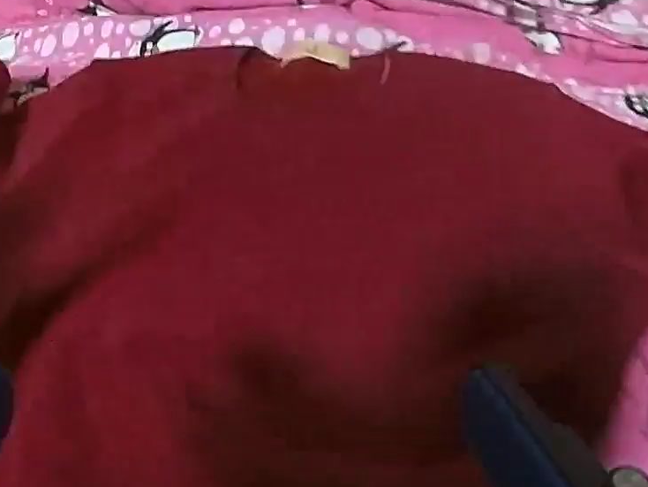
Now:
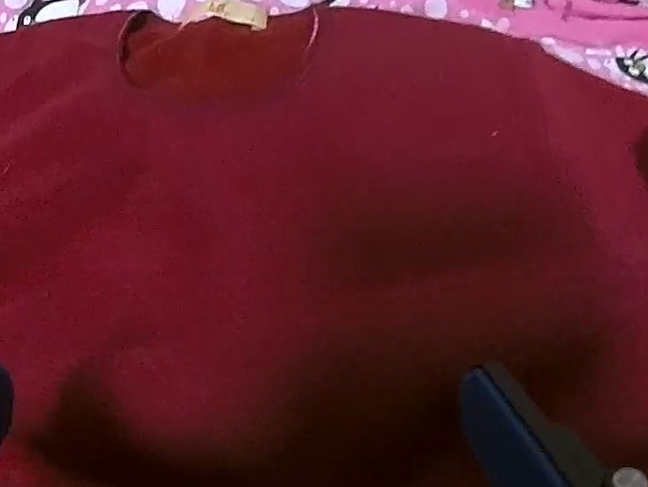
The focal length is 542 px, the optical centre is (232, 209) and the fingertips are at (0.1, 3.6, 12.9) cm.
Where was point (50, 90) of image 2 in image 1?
[176, 109]
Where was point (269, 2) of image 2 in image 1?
[351, 44]
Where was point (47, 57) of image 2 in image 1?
[173, 81]
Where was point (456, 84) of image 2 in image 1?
[490, 118]
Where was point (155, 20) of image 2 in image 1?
[262, 56]
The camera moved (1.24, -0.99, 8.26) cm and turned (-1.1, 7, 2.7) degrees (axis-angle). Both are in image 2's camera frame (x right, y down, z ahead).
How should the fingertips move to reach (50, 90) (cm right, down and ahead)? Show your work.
In image 1: (176, 109)
Lens distortion: too large to triangulate
Depth by eye ≈ 24.7 cm
Right of the camera ≈ -8.8 cm
Down from the camera ≈ -5.7 cm
From the fingertips = (right, down, depth) - fingertips = (-8.8, -5.7, 24.7) - (0.1, 3.6, 12.9) = (-8.9, -9.3, 11.8) cm
Between the fingers? no
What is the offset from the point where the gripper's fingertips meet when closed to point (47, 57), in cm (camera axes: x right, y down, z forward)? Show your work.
In image 1: (173, 81)
Lens distortion: too large to triangulate
Depth by eye ≈ 27.0 cm
Right of the camera ≈ -9.9 cm
Down from the camera ≈ -8.1 cm
From the fingertips = (right, down, depth) - fingertips = (-9.9, -8.1, 27.0) - (0.1, 3.6, 12.9) = (-10.0, -11.7, 14.1) cm
Between the fingers? no
